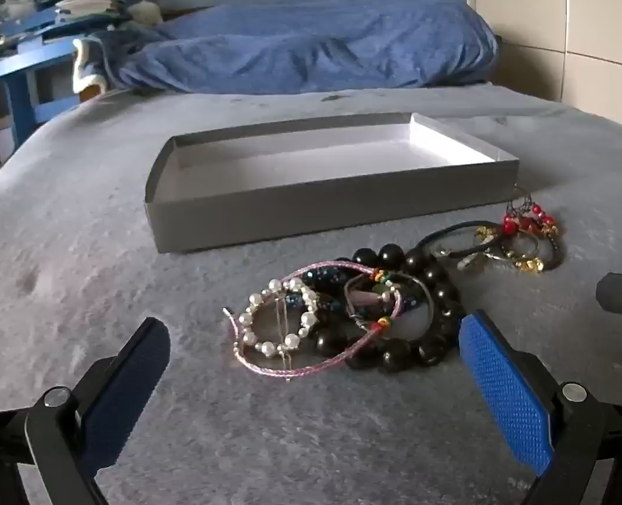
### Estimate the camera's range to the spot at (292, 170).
approximately 35.2 cm

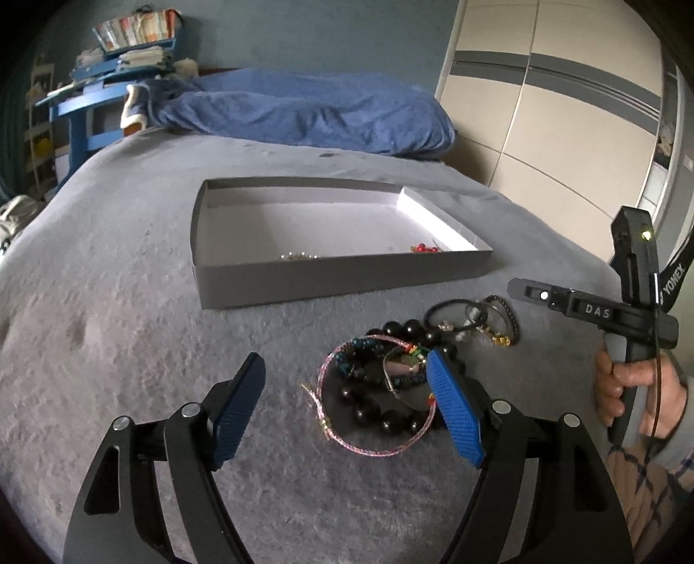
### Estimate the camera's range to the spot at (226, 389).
approximately 7.9 cm

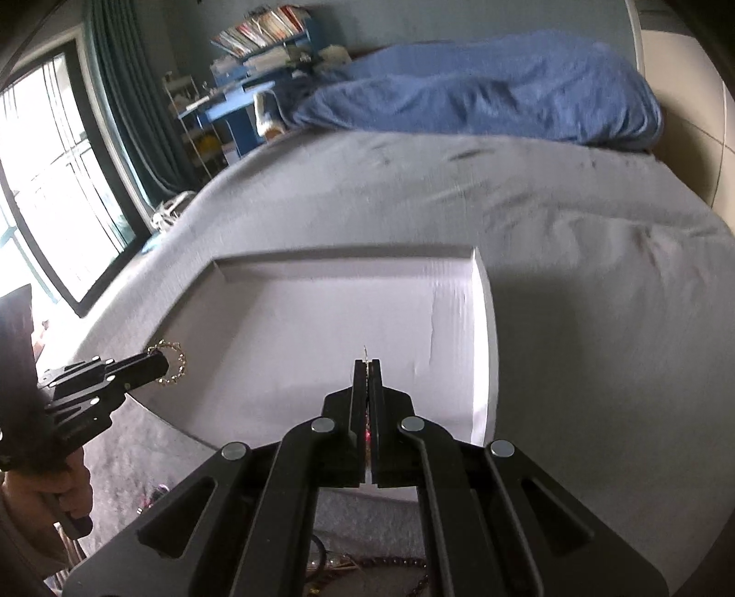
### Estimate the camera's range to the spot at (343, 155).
approximately 60.8 cm

